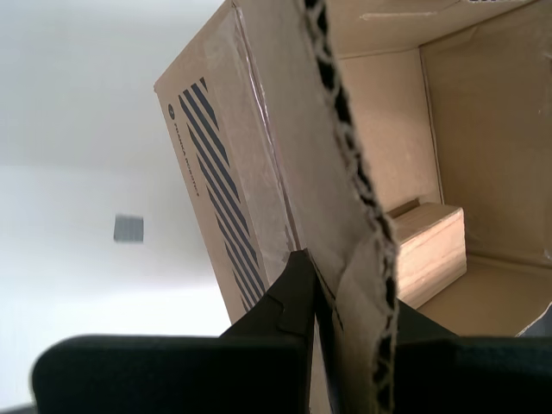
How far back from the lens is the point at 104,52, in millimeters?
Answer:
181 mm.
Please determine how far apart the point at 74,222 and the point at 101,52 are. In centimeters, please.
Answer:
9.3 cm.
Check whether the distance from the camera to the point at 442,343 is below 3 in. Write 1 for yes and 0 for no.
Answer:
1
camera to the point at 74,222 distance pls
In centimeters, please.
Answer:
18.6 cm.
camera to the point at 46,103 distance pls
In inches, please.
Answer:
6.7 in.
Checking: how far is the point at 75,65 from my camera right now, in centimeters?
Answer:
17.4 cm.
